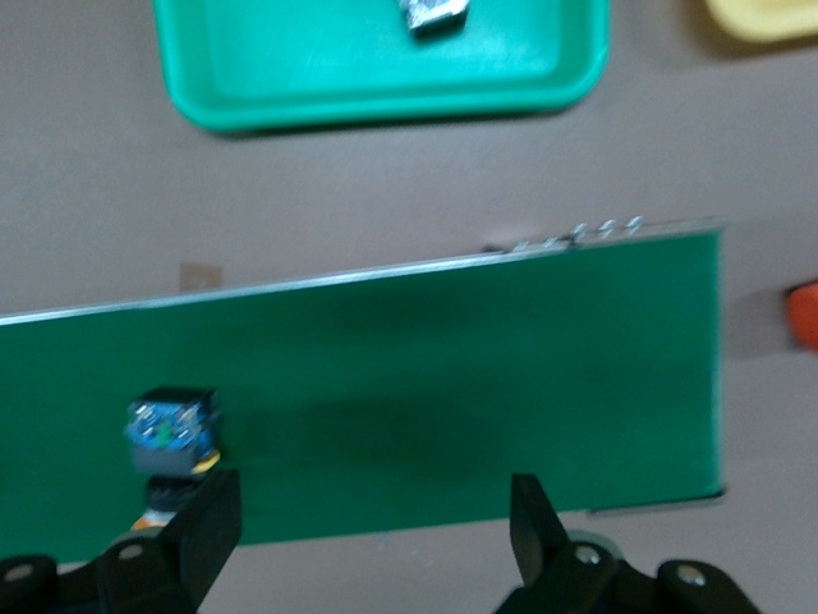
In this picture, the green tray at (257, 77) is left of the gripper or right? left
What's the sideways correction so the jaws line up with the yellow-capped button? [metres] 0.116 left
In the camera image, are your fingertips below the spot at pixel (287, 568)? no
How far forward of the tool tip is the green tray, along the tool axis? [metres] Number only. 0.161
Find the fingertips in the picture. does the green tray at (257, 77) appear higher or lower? higher
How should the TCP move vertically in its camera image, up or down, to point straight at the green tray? up
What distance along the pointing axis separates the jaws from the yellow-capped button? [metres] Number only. 0.093
